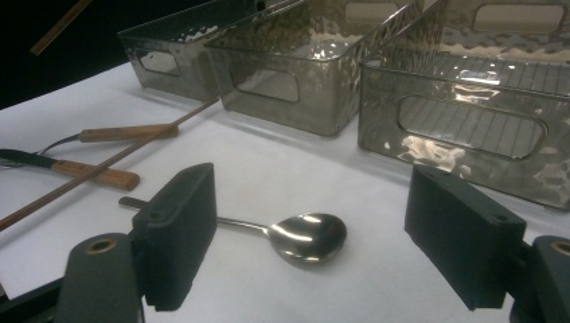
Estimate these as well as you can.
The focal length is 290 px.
### Which of the spot at pixel (229,41) and the spot at pixel (440,43) is the camera farther from?
A: the spot at pixel (440,43)
B: the spot at pixel (229,41)
A: the spot at pixel (440,43)

### Which of the spot at pixel (256,20) and the spot at pixel (321,292) is the camera farther from?
A: the spot at pixel (256,20)
B: the spot at pixel (321,292)
A: the spot at pixel (256,20)

### Which of the spot at pixel (327,19) and the spot at pixel (364,296) is the camera farther from?
A: the spot at pixel (327,19)
B: the spot at pixel (364,296)
A: the spot at pixel (327,19)

